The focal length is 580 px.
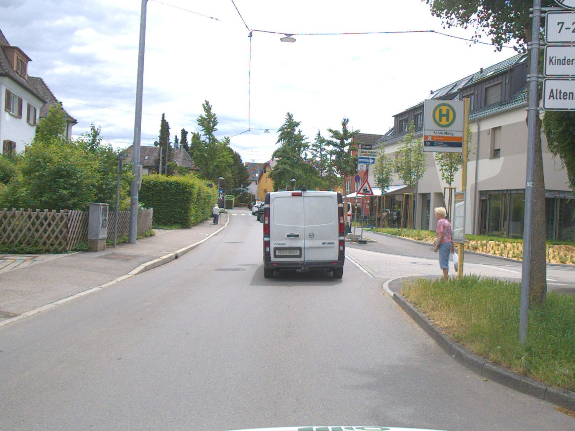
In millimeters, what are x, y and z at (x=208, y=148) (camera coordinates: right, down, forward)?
(-10223, -8301, 75730)

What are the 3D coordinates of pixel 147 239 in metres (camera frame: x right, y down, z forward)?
(-5.72, 0.91, 23.97)

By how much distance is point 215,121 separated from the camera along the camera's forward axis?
75618 mm

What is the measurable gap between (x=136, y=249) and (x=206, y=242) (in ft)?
22.2

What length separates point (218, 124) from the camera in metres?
76.3

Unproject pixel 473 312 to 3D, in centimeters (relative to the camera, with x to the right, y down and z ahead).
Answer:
(235, 117, 724)

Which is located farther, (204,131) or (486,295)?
(204,131)

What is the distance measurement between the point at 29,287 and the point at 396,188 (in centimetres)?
3914

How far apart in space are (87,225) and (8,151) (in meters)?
22.6

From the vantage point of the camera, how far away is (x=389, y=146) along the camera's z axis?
167 ft

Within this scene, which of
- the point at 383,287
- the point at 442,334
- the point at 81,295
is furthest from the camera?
the point at 383,287

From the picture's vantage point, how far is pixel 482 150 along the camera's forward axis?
34920mm

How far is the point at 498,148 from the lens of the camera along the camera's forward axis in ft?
110

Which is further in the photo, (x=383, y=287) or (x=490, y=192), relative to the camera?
(x=490, y=192)

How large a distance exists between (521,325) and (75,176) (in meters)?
13.6

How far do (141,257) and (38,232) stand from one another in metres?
2.97

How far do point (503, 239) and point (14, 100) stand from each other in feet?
101

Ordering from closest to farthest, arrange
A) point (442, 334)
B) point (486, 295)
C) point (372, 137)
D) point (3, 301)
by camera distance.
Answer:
point (442, 334), point (486, 295), point (3, 301), point (372, 137)

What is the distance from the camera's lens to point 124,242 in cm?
2029

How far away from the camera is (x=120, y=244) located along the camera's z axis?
64.8 ft

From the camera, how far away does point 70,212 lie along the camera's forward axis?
16.8 m

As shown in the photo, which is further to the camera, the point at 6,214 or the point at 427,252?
the point at 427,252

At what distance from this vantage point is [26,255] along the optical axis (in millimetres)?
15387
